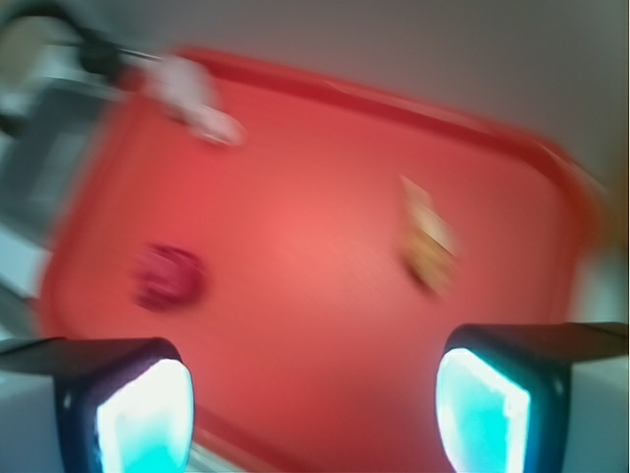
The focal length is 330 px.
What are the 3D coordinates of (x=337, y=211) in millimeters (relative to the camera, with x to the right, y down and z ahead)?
(33, -26, 281)

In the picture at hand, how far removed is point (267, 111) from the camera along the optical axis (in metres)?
0.312

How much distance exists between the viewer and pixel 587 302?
231 mm

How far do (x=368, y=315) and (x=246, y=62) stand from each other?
10.57 inches

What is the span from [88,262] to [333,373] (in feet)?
0.804

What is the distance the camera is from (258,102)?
31.5cm

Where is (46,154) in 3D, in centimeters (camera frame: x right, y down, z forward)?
(-28.2, -9.7, 34.2)

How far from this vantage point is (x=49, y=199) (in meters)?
0.328

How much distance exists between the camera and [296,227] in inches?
11.09

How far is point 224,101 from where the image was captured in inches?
12.55

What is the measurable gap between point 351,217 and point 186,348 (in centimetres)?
17.8

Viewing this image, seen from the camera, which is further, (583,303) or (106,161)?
(106,161)

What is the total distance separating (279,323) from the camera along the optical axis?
0.868ft

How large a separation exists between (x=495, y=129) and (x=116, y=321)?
371 millimetres

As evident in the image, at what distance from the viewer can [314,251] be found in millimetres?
275

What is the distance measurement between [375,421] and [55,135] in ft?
1.417

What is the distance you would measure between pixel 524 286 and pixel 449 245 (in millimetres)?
66

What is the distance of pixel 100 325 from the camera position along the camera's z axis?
0.283 m

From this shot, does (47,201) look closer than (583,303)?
No

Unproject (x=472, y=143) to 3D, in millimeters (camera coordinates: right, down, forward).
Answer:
(150, -85, 276)
